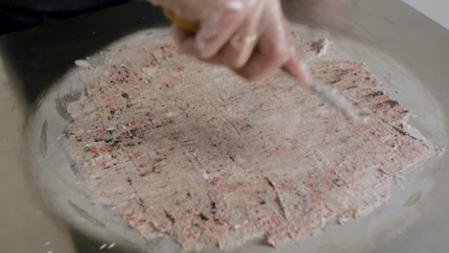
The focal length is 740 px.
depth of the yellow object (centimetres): 56.8
